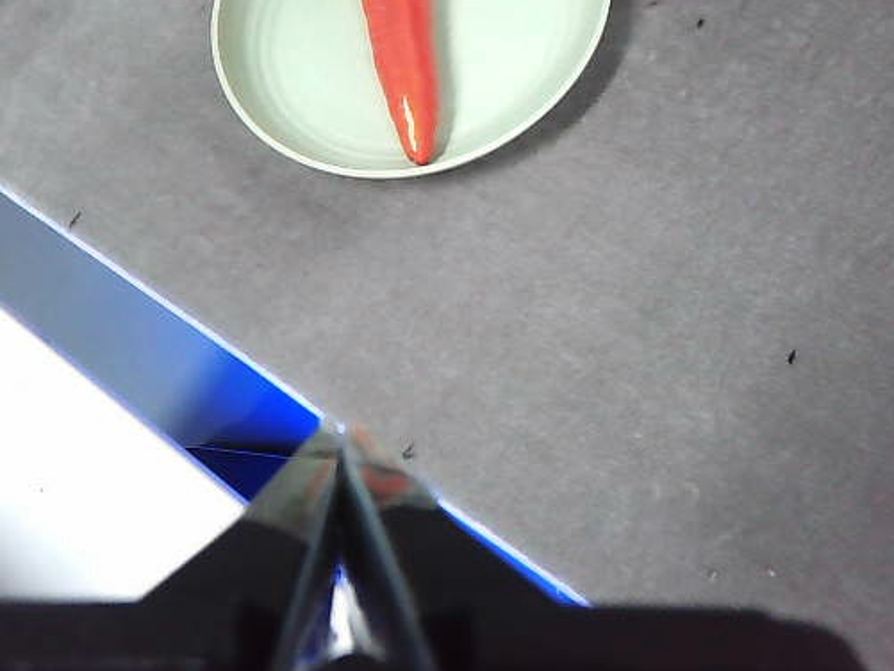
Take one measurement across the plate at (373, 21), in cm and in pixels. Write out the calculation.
True span ≈ 19.5 cm
Edge pixels: (213, 21), (604, 21)
Apparent span = 604 − 213 = 391 px
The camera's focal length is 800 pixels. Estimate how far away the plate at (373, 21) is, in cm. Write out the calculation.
Distance = focal length × true span ÷ apparent span = 800 × 19.5 ÷ 391 = 39.9 cm
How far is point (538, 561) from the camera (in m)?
0.325
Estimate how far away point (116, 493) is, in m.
0.373
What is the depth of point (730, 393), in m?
0.328
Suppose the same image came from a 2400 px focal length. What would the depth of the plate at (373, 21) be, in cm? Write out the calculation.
Distance = focal length × true span ÷ apparent span = 2400 × 19.5 ÷ 391 = 119.7 cm
